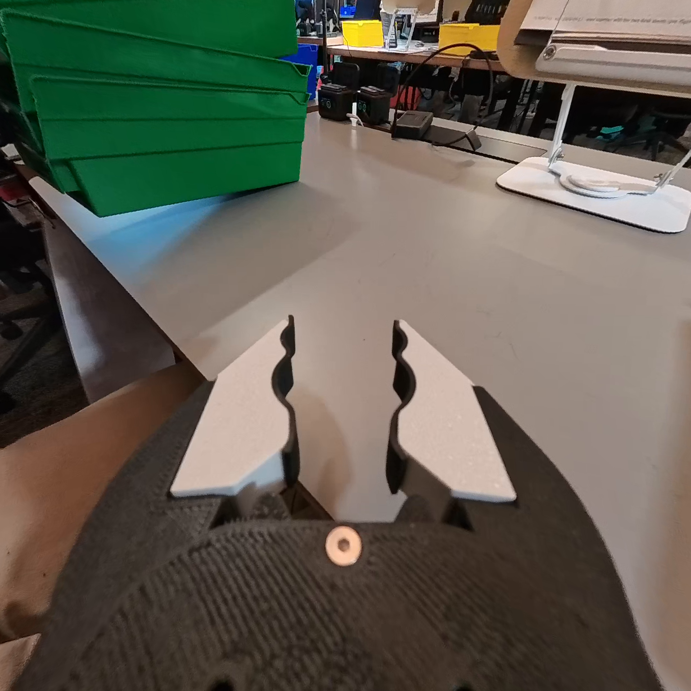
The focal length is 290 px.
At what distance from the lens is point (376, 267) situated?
11.62 inches

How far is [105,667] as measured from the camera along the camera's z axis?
1.50 inches

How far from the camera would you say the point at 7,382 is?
105.8 cm

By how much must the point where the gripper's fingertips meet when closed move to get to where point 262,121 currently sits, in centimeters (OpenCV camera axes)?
(-9.9, -25.2, 19.2)

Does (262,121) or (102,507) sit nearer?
(102,507)

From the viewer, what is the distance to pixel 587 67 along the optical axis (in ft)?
0.98

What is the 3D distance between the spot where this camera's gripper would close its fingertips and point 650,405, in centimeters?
21.5

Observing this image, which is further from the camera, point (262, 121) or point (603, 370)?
point (262, 121)

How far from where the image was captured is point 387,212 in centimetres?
37.4

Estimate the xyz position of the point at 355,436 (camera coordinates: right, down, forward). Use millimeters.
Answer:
(6, 56, 180)

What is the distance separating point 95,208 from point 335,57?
244.3 cm

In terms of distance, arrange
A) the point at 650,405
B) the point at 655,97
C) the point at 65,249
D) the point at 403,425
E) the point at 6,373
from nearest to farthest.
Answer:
the point at 403,425, the point at 650,405, the point at 65,249, the point at 6,373, the point at 655,97

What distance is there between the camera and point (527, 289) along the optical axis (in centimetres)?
27.4

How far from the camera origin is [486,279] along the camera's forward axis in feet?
0.93

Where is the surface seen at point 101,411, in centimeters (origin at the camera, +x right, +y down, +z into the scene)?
(-24.1, 6.6, 28.7)

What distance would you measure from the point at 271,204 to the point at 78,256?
0.48 meters

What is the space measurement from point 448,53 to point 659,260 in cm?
189.4

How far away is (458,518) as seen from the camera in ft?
0.21

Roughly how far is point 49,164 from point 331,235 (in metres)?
0.25

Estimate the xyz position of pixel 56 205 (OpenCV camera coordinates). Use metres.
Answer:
(-0.381, -0.185, 0.383)

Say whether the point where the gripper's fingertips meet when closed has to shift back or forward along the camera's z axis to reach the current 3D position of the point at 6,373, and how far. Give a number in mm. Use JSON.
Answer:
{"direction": "forward", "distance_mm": 802}

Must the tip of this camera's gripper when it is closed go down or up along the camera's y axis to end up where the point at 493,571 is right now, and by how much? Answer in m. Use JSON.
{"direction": "down", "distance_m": 0.051}

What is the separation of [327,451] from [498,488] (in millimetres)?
124

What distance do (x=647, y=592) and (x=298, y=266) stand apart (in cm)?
31.3

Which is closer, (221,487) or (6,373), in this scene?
(221,487)

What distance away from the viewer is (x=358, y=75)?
2.063 feet

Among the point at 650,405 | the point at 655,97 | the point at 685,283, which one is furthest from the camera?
the point at 655,97
